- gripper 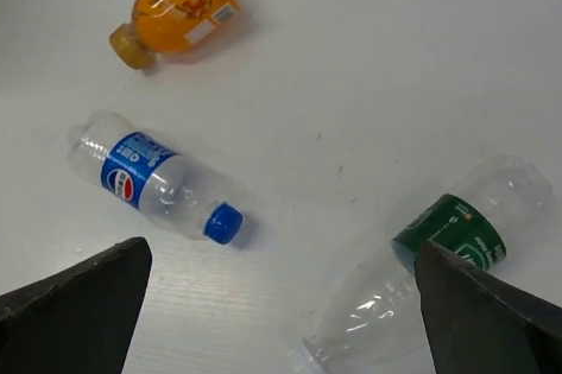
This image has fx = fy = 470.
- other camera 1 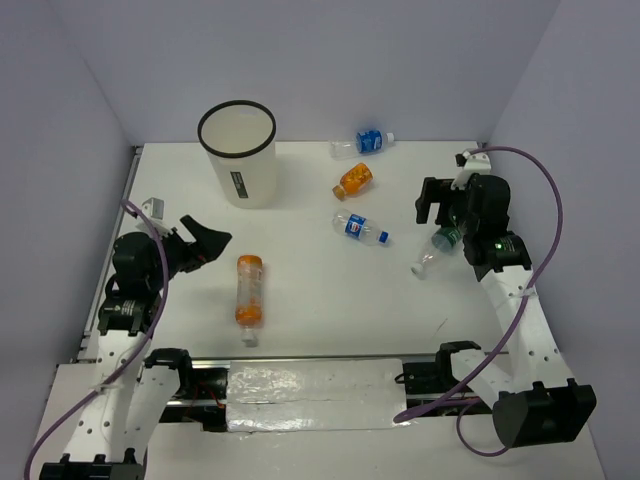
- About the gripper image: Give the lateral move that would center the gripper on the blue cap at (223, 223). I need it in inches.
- left: 2.1 in
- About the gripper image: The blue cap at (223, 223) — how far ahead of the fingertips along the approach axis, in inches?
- 5.3 in
